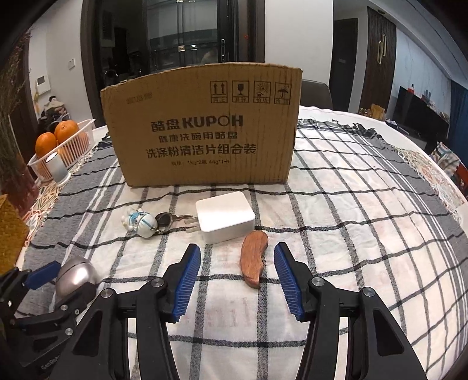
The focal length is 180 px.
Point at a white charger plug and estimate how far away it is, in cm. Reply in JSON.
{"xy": [226, 217], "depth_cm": 17.5}
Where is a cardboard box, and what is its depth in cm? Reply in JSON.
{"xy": [218, 123], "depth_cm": 17.9}
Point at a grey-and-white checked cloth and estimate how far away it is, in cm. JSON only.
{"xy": [353, 212], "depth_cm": 20.3}
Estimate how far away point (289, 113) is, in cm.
17.1
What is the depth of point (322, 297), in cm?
6.4
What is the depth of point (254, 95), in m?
0.158
